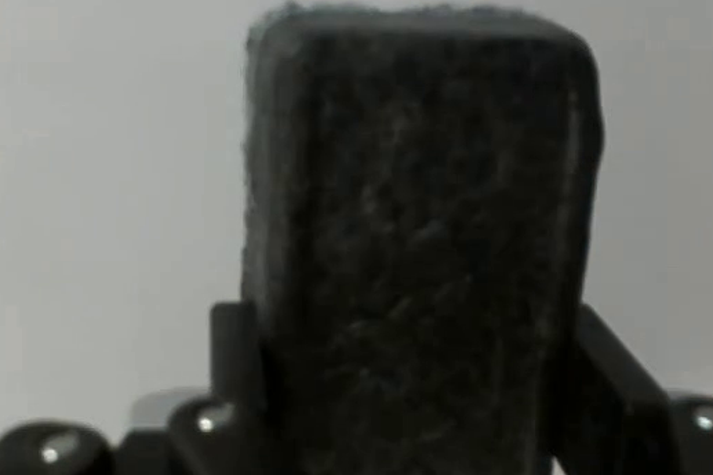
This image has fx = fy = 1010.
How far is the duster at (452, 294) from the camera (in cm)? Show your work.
Physical span ≈ 5.2 cm
Edges: (242, 290), (579, 298)
Apparent span = √((579 − 242)² + (298 − 290)²) = 337 px
Depth = focal length × physical span ÷ apparent span = 1010 × 5.2 ÷ 337 = 15.6 cm
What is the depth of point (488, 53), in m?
0.15
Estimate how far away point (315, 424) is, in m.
0.16
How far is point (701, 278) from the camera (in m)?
0.33
